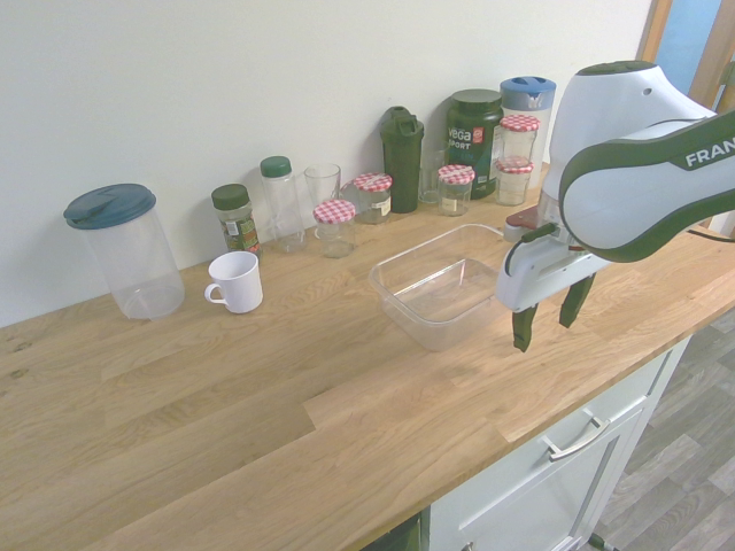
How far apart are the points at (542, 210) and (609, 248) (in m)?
0.152
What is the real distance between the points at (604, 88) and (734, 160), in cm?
15.6
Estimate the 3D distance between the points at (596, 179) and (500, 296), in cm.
20.5
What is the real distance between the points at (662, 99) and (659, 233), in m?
0.142
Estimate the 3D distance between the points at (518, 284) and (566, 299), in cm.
16.9
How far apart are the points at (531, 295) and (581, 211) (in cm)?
17.3
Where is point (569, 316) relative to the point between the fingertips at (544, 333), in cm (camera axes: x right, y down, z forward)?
3.6, -2.4, 0.5
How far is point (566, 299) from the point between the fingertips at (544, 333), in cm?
5.7
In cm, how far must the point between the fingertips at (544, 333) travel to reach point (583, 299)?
7.0
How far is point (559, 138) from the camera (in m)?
0.452
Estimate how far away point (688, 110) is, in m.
0.380
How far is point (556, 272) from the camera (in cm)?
52.2
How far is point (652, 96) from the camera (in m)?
0.393
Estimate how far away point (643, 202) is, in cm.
32.5
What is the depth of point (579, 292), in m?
0.599
